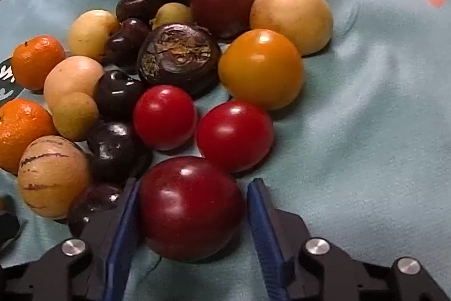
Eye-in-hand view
If a robot wrongly reported which side of the red tomato near (165, 116) the orange fruit near (21, 121) is on, what did it report, right or left?
A) left B) right
B

In a horizontally flipped copy of this photo, is the red tomato near (165, 116) to the left or right of the orange fruit near (21, 121)?
A) left B) right
A

To stretch a string straight from the camera to one object, which needs the shorter string, the orange fruit near (21, 121) or the red fruit near (191, 204)?
A) the orange fruit B) the red fruit
B

